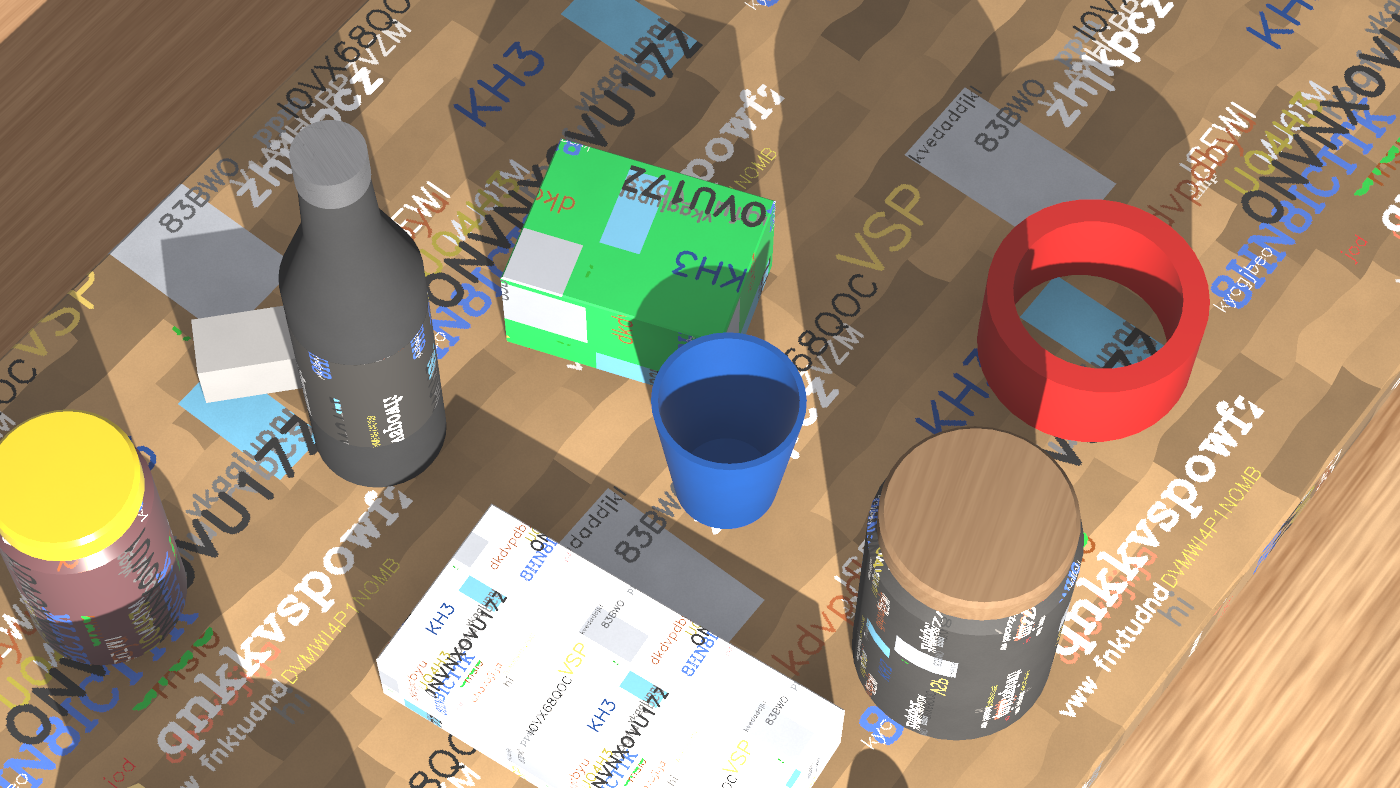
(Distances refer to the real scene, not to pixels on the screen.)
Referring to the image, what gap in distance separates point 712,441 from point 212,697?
9.80 inches

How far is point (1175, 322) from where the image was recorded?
52.96 inches

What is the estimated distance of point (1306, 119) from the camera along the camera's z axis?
142.7 cm

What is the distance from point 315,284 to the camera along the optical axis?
3.915 ft

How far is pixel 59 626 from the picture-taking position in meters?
1.25

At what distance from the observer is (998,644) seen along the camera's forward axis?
1.18 m

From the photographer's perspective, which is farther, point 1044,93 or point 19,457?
point 1044,93

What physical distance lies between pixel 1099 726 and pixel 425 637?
0.959ft

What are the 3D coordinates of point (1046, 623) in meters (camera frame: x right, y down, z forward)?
(0.138, 0.092, 1.185)

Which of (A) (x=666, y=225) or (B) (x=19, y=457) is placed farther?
(A) (x=666, y=225)

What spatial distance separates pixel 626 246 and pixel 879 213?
142 millimetres

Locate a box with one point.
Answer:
(633,262)

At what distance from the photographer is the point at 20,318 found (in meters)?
1.74

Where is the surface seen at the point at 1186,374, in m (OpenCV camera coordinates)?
(0.218, -0.009, 1.331)

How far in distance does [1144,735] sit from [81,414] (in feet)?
3.24

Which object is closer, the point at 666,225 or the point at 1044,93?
the point at 666,225

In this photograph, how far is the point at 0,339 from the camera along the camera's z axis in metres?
1.73

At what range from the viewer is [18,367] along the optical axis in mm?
1358
